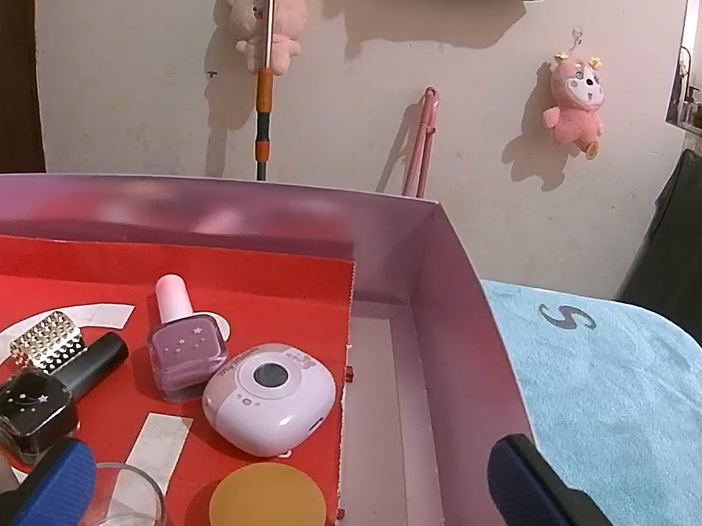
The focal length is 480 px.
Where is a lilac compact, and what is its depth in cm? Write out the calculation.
Location: (269, 398)
Edge pixels: (226, 363), (312, 433)
Apparent span = sqrt((312 - 226)^2 + (433 - 363)^2) = 111 px
Real span ≈ 4.4 cm
Depth = focal length * real span / apparent span = 480 * 4.4 / 111 = 19.0 cm
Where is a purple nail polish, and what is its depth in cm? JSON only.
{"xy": [183, 348], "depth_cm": 20.8}
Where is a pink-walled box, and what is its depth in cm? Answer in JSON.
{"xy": [452, 308], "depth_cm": 20.0}
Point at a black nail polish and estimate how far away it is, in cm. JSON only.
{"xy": [52, 398], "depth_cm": 17.6}
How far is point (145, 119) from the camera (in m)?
1.166
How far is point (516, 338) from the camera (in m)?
0.261
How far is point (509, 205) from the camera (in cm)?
115.6
